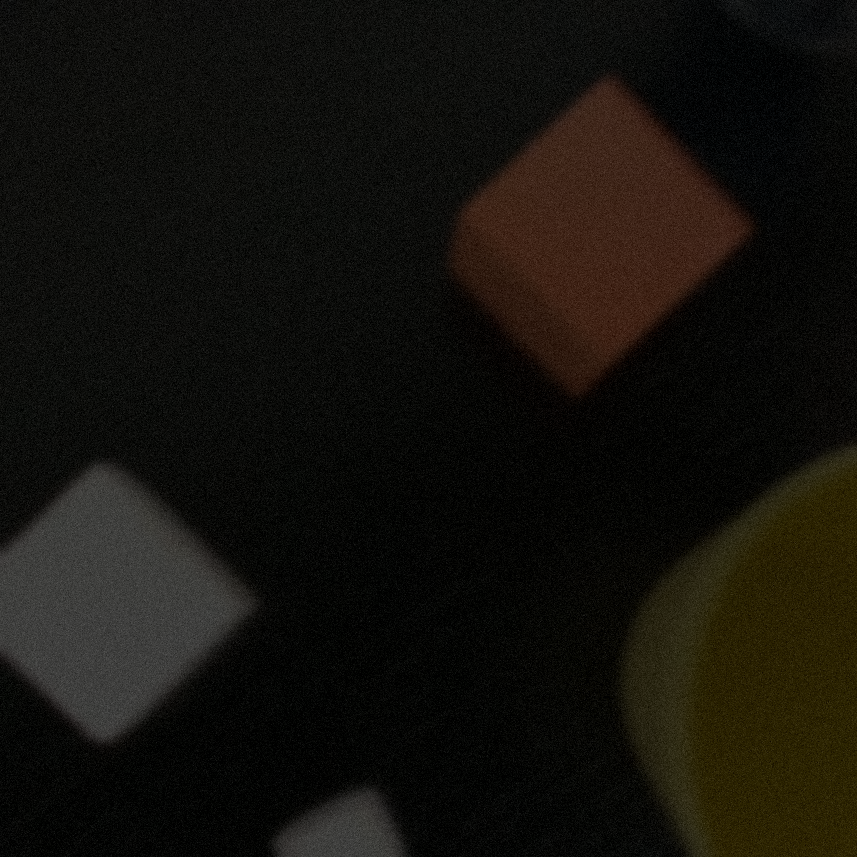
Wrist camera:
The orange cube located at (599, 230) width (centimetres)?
The orange cube located at (599, 230): about 5.3 cm.
